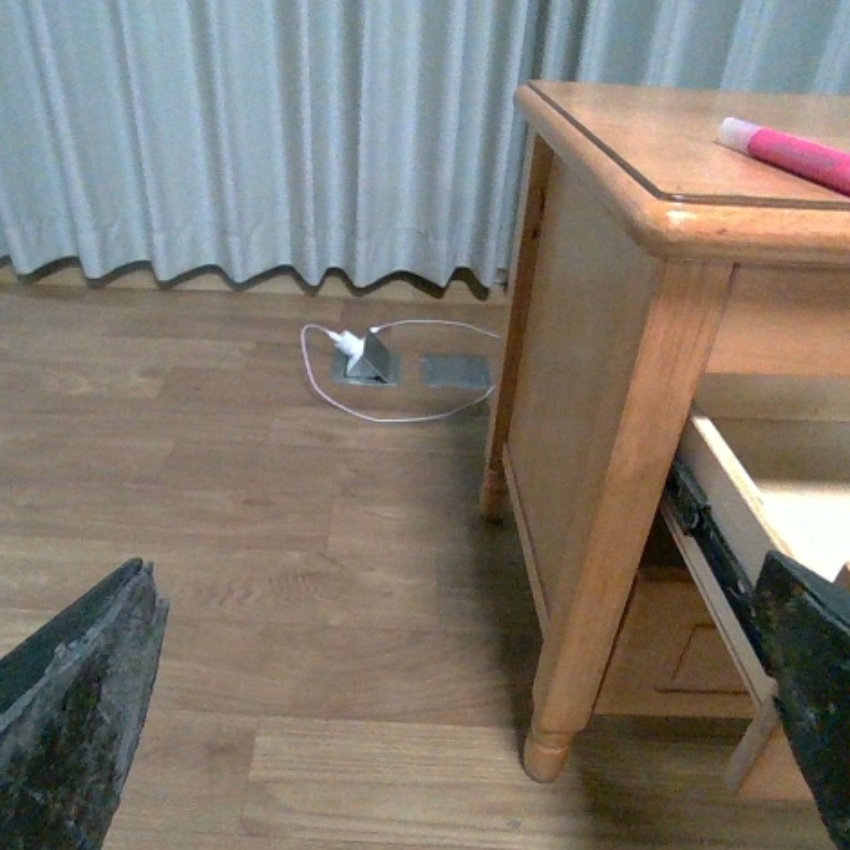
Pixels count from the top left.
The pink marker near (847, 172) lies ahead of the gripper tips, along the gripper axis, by 28.9 centimeters.
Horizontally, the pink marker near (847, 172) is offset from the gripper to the right.
